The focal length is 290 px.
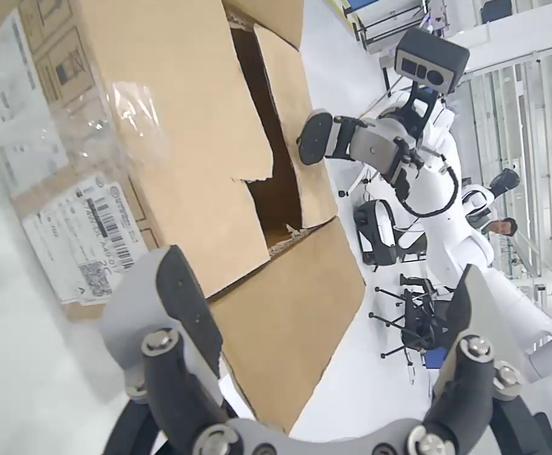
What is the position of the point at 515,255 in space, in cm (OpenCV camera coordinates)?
(592.2, 64.6, 620.6)

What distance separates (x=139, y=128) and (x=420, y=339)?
11.241 ft

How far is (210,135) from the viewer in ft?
0.756

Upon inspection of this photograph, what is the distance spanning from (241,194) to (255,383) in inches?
5.81

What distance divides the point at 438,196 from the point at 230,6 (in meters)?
0.339

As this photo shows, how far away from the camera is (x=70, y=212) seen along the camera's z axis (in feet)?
0.720

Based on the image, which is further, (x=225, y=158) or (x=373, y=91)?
(x=373, y=91)

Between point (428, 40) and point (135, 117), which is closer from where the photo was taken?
point (135, 117)

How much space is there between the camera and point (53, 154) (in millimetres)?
210

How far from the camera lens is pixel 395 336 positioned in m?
3.481

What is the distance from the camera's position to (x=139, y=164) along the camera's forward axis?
0.182 m

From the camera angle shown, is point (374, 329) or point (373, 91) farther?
point (373, 91)

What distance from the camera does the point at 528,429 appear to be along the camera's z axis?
0.056 metres

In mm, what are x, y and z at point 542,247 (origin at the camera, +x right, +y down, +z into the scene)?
(6309, 420, 5794)

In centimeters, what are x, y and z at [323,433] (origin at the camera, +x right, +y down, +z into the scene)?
(32.8, 149.7, 191.9)

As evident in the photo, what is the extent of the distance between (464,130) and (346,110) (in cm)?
484.4

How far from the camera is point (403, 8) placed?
397.6cm

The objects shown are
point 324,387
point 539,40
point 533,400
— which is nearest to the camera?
point 533,400

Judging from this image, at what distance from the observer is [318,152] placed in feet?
1.073

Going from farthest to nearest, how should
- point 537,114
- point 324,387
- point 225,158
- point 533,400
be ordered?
point 537,114 → point 324,387 → point 533,400 → point 225,158

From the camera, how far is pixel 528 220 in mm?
6005

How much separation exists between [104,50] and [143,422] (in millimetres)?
186

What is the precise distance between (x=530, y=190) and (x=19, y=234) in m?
8.384
